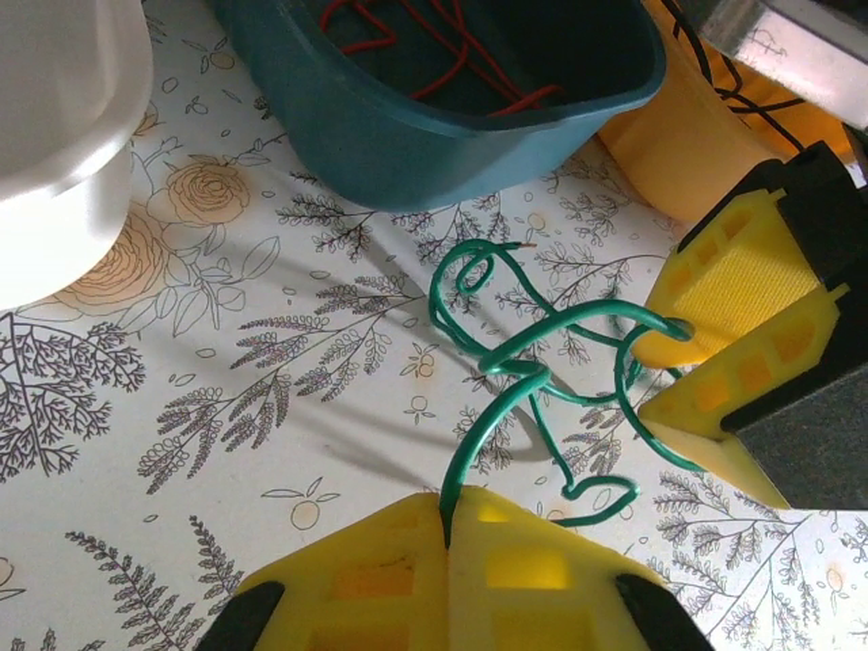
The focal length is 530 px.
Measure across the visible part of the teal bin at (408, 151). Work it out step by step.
True span ~ 13.6 cm
Edge pixels: (270, 106), (639, 106)
Apparent span = 639 - 270 = 369 px
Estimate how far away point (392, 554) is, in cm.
7.1
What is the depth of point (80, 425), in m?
0.14
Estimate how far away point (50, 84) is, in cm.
17.4
